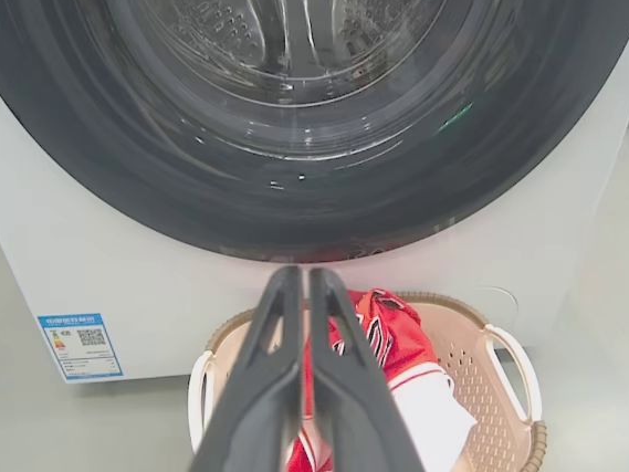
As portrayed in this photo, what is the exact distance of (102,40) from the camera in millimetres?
387

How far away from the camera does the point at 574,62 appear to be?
1.266 feet

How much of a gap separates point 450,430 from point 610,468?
243 millimetres

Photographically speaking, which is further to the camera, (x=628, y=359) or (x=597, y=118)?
(x=628, y=359)

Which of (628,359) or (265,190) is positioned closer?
(265,190)

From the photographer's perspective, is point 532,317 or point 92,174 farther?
point 532,317

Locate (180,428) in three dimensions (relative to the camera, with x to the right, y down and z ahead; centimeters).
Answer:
(-14.2, 20.6, 59.9)

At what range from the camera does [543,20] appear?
379mm

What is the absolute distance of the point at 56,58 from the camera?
371 mm

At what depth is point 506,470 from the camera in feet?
1.592

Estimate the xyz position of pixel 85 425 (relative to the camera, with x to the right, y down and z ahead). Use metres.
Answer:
(-0.247, 0.205, 0.600)

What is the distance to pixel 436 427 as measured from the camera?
445 mm

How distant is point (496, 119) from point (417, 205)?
92 mm

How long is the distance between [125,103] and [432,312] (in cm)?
35.5

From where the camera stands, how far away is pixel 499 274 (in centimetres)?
57.4

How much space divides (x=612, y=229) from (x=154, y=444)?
0.758m

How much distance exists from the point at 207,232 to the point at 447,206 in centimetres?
20.1

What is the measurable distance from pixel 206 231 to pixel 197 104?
0.107 meters

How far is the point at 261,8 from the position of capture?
438 millimetres

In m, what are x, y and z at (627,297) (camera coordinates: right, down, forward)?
(0.433, 0.086, 0.771)

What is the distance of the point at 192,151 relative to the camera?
1.410ft
